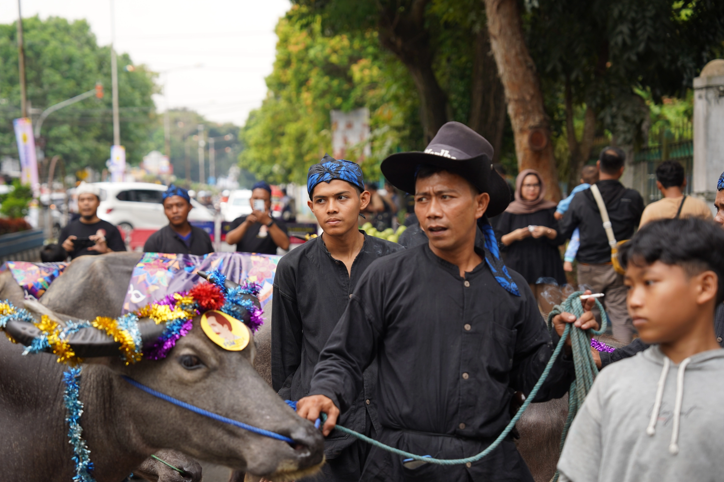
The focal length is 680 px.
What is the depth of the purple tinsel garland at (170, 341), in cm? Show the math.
Endpoints: (184, 319), (148, 358)
True size ≈ 19.5 cm
Apparent size = √((184 - 148)² + (358 - 319)²) = 53 px
Distance from the camera = focal length × true size / apparent size = 680 × 19.5 / 53 = 250.2 cm
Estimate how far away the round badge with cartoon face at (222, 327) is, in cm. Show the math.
Endpoints: (201, 317), (248, 342)
True size ≈ 20.0 cm
Apparent size = √((248 - 201)² + (342 - 317)²) = 53 px
Distance from the camera = focal length × true size / apparent size = 680 × 20.0 / 53 = 256.6 cm
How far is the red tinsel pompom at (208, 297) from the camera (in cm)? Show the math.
Endpoints: (196, 284), (220, 308)
True size ≈ 12.5 cm
Apparent size = √((220 - 196)² + (308 - 284)²) = 34 px
Distance from the camera = focal length × true size / apparent size = 680 × 12.5 / 34 = 250.0 cm
